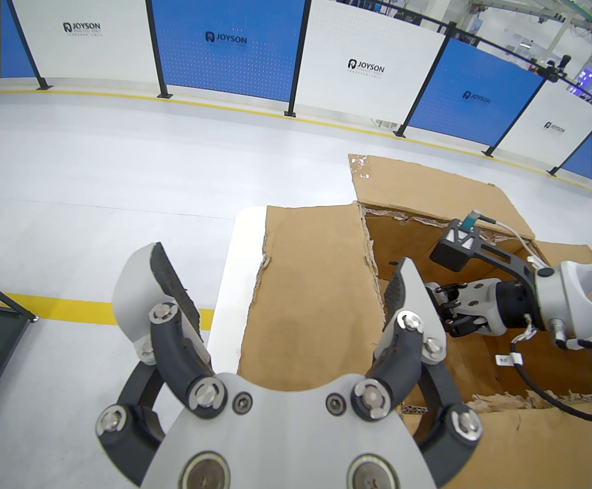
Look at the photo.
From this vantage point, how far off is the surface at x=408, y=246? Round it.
1 foot
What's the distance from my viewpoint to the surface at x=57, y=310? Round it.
3 feet
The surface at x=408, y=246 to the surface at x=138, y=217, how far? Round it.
4 feet
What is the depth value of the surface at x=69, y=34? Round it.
6 feet
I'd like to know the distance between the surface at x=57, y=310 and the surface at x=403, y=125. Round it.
11 feet
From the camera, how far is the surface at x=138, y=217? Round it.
4 feet
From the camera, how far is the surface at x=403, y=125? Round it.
9 feet
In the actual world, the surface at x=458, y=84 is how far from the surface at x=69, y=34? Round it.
13 feet
